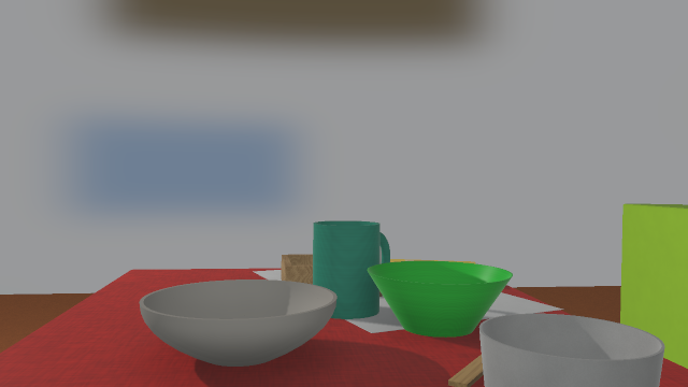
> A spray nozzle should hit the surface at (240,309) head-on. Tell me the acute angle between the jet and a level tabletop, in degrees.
46
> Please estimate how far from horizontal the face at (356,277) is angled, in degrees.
90
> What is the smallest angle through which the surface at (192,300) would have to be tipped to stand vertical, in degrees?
29
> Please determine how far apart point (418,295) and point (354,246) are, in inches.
4.1
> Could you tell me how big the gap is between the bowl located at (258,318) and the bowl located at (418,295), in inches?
1.9
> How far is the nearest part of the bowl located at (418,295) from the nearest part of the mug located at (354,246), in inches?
0.2
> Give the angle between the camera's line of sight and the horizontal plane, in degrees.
1
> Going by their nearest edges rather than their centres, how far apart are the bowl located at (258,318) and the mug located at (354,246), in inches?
2.4
